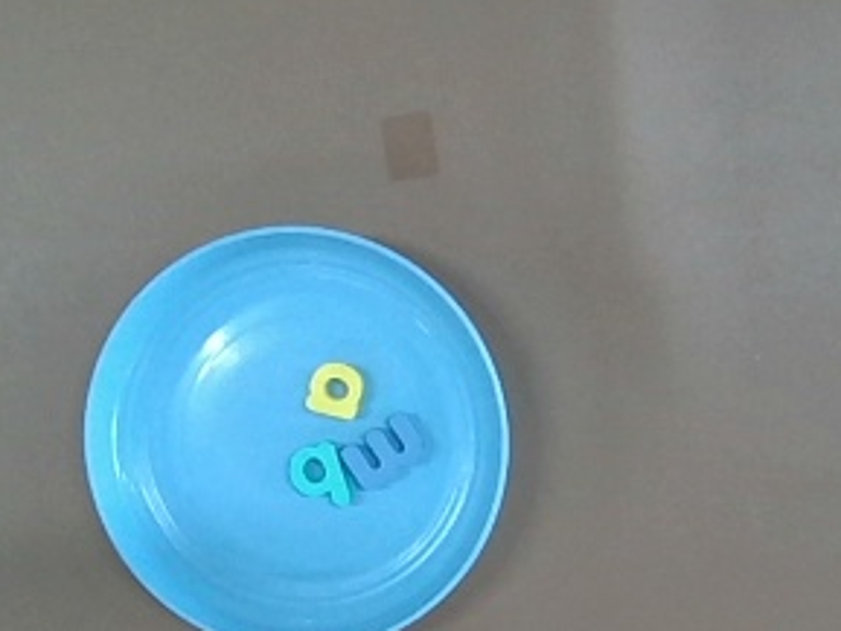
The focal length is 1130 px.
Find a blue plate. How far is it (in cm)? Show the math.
Position in the image: (202, 425)
Opposite edges: (85, 440), (507, 440)
Apparent span = 507 - 85 = 422 px
Real span: about 19.7 cm
Depth = focal length * real span / apparent span = 1130 * 19.7 / 422 = 52.8 cm
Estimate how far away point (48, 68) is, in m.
0.534
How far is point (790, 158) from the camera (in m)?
0.515
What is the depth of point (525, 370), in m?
0.533
